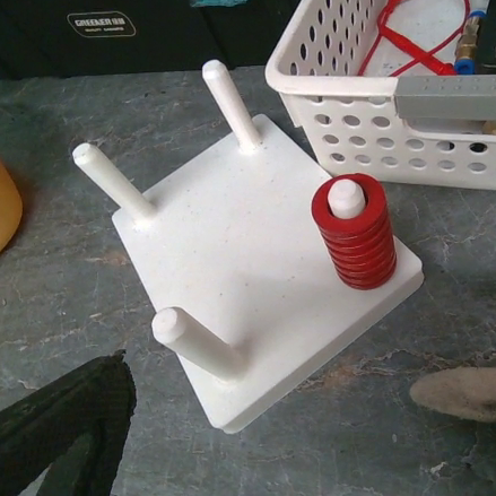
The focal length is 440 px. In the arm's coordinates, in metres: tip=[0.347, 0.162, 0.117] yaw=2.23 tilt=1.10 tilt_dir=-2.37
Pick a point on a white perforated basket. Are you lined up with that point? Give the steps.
White perforated basket: at (346, 111)
Going straight down, the gripper lands at: (374, 449)
Offset right in the image ≈ 0.006 m, after correcting for the viewing angle (in raw pixels, the point is left of the landing spot)
Offset up in the image ≈ 0.132 m
Image right, in the arm's axes = (cos(yaw), sin(yaw)) = (cos(2.23), sin(2.23)) = (-0.612, 0.790)
Image up, in the arm's axes = (-sin(yaw), cos(yaw)) = (-0.790, -0.612)
Move = offset right × image right + offset up × image up = 0.006 × (-0.612, 0.790) + 0.132 × (-0.790, -0.612) = (-0.108, -0.076) m
New position = tip + move = (0.347, 0.162) + (-0.108, -0.076) = (0.239, 0.086) m
Distance to move = √((-0.108)² + (-0.076)²) = 0.132 m
Lined up (within 0.02 m)? 0.132 ≥ 0.02, so no
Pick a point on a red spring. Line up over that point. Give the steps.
Red spring: at (360, 242)
Going straight down, the gripper lands at: (374, 449)
Offset right in the image ≈ 0.008 m, after correcting for the viewing angle (in raw pixels, the point is left of the landing spot)
Offset up in the image ≈ 0.064 m
Image right, in the arm's axes = (cos(yaw), sin(yaw)) = (cos(2.23), sin(2.23)) = (-0.612, 0.790)
Image up, in the arm's axes = (-sin(yaw), cos(yaw)) = (-0.790, -0.612)
Move = offset right × image right + offset up × image up = 0.008 × (-0.612, 0.790) + 0.064 × (-0.790, -0.612) = (-0.055, -0.033) m
New position = tip + move = (0.347, 0.162) + (-0.055, -0.033) = (0.292, 0.129) m
Distance to move = √((-0.055)² + (-0.033)²) = 0.064 m
Lined up before the move (within 0.02 m)? 0.064 ≥ 0.02, so no
